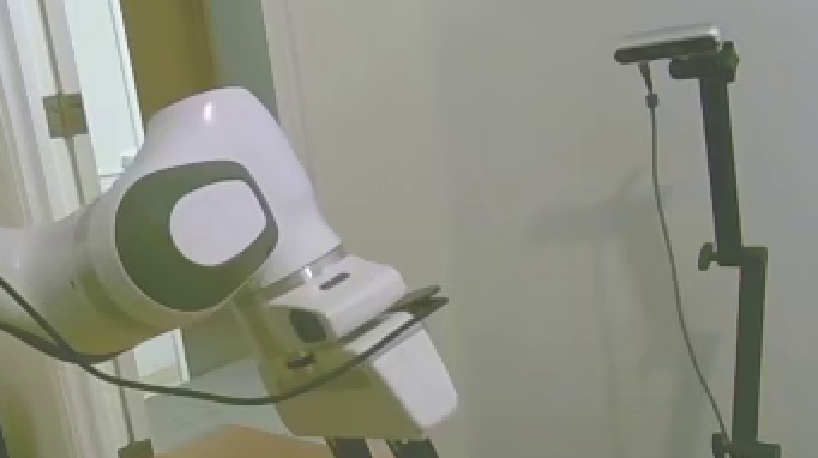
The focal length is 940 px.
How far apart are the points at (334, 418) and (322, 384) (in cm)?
2.6
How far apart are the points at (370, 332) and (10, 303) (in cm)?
22.8
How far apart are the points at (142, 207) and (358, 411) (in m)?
0.200
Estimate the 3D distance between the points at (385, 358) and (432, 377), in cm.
3.4
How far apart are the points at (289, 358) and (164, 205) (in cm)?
15.6
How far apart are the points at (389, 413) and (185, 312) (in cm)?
14.4
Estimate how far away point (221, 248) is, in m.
0.551
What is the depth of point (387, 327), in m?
0.585
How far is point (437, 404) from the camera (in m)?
0.584
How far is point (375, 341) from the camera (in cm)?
57.8
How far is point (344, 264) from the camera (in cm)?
63.2
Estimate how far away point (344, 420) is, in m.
0.655
